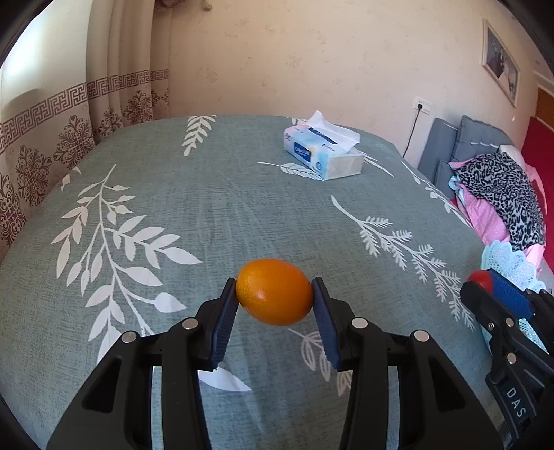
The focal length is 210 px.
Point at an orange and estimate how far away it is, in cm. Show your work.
Position in the image: (274, 289)
Endpoints: (236, 292), (312, 292)
Span in the image = 312 - 236 = 76 px
Actual span ≈ 4.1 cm
Distance from the camera = focal length * actual span / span in the image = 210 * 4.1 / 76 = 11.3 cm
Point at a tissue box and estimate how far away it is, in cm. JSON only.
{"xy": [306, 144], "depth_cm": 32.8}
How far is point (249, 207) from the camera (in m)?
0.255
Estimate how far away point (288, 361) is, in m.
0.138
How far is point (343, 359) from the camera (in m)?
0.063
